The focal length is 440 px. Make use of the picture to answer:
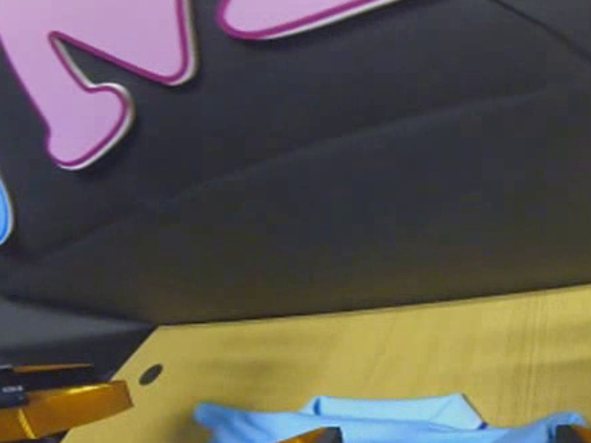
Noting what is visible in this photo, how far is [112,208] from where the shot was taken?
46.9 cm

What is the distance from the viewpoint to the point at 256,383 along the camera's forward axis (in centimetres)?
49.5

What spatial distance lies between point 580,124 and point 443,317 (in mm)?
281

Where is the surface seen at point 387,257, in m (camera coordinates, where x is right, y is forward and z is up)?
(0.090, 0.414, -0.041)

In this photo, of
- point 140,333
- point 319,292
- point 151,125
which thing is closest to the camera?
point 151,125

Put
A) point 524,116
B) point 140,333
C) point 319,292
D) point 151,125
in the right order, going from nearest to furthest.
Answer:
point 524,116, point 151,125, point 319,292, point 140,333

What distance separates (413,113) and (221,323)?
0.53m

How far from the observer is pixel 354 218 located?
38.9 cm

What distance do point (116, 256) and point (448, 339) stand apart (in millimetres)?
429

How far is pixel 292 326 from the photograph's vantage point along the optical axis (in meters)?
0.58

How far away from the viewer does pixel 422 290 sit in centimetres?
43.2

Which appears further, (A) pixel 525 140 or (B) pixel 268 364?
(B) pixel 268 364

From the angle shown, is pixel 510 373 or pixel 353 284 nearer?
pixel 510 373

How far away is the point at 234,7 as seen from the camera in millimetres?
262

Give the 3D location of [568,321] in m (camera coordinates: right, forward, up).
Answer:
(0.248, 0.325, -0.104)

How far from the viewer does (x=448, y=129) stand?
29.2 centimetres

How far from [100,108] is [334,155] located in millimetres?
231

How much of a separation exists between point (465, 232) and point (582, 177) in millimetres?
119

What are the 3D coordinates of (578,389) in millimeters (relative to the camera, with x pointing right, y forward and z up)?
(209, 250, -147)

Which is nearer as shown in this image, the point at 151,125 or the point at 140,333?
the point at 151,125

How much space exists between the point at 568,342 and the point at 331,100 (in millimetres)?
304

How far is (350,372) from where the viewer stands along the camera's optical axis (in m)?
0.43

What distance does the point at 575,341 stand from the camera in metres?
0.30
